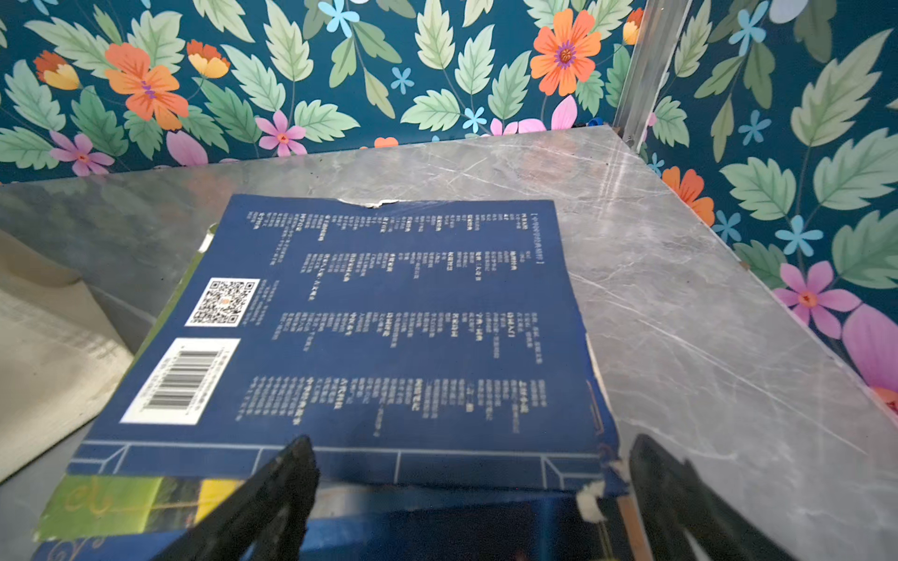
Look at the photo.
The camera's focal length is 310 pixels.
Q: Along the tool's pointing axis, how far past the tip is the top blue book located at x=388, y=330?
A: 5.0 cm
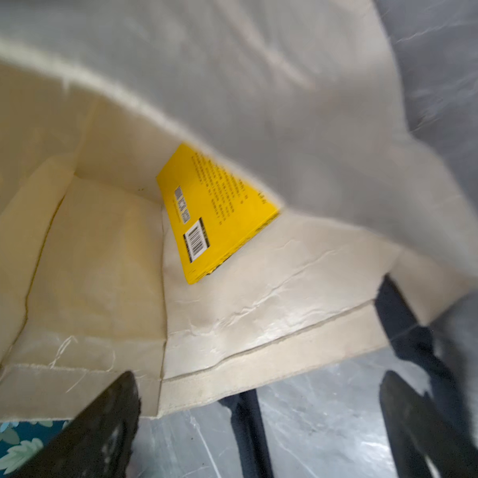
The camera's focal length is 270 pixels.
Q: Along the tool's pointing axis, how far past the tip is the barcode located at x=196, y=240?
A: 17.6 cm
